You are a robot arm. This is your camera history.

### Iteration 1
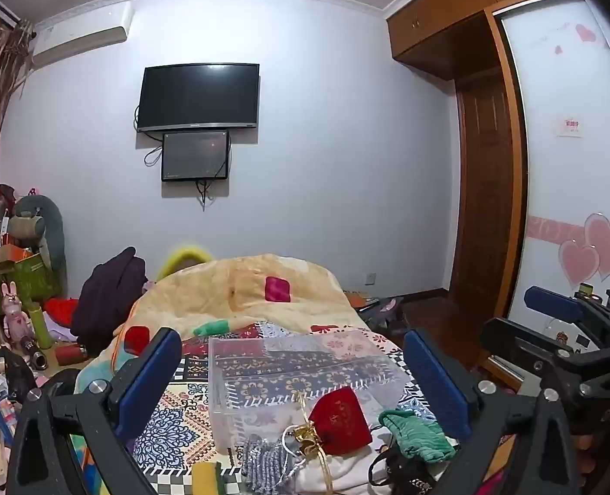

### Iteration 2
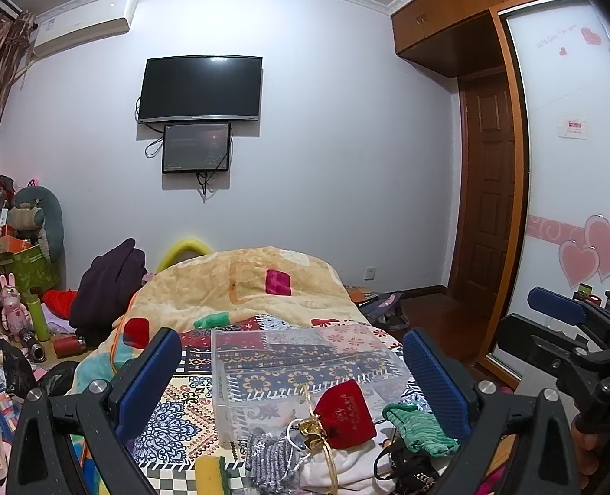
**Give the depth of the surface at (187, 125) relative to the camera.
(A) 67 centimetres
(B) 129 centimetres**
(B)

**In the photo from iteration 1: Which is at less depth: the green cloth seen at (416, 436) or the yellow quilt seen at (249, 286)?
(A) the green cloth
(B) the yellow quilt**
(A)

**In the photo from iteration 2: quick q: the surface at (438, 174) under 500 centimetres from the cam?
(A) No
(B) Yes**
(B)

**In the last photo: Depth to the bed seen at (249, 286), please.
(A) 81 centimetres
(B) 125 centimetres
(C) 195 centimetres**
(A)

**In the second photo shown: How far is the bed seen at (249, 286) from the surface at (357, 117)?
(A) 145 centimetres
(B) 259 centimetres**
(A)

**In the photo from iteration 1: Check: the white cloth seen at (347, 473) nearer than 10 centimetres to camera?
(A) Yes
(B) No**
(B)

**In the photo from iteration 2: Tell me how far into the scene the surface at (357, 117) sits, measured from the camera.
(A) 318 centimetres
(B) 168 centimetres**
(B)

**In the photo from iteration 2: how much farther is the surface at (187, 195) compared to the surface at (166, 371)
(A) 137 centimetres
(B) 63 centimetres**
(A)

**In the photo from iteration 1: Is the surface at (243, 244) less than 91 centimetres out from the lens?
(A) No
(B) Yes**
(A)

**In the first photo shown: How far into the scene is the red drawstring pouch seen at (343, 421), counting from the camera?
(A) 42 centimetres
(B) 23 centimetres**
(B)

